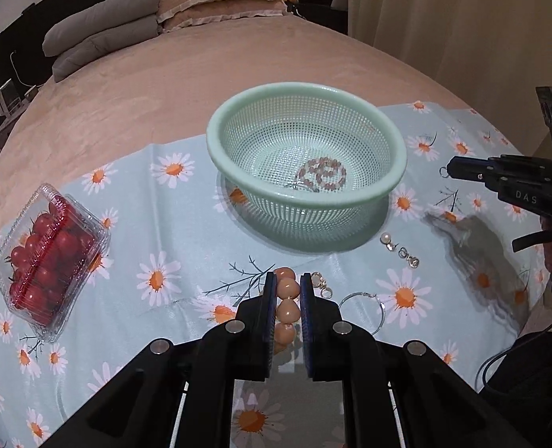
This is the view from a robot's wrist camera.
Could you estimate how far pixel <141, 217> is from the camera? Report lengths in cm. Approx. 25.2 centimeters.
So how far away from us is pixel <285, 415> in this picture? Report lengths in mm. Approx. 157 millimeters.
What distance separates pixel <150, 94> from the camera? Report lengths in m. Approx. 0.417 meters.
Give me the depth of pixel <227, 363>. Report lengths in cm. Approx. 6.5 centimeters.
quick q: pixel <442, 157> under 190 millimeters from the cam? No.
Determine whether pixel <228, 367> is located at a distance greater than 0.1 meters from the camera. No.
